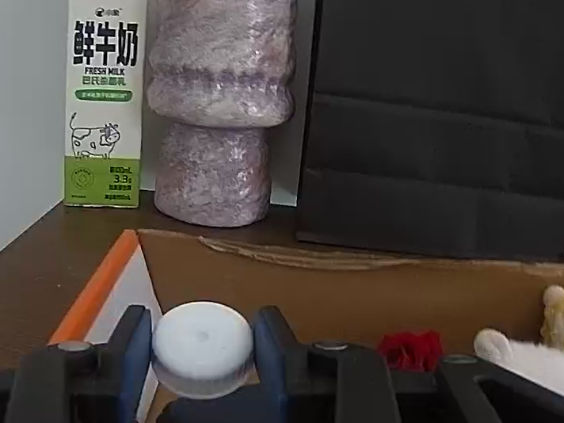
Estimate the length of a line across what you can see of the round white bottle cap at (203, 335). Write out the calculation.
Physical size ≈ 2.4 cm
Opposite edges: (203, 301), (203, 400)
Size in pixels = 400 − 301 = 99 px
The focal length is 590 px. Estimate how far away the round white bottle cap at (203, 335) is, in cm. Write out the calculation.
Distance = focal length × physical size ÷ size in pixels = 590 × 2.4 ÷ 99 = 14.3 cm
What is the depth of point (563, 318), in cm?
27.3
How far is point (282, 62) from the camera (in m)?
0.508
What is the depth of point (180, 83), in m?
0.504
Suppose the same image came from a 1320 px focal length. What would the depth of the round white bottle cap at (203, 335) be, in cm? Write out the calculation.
Distance = focal length × physical size ÷ size in pixels = 1320 × 2.4 ÷ 99 = 32.0 cm
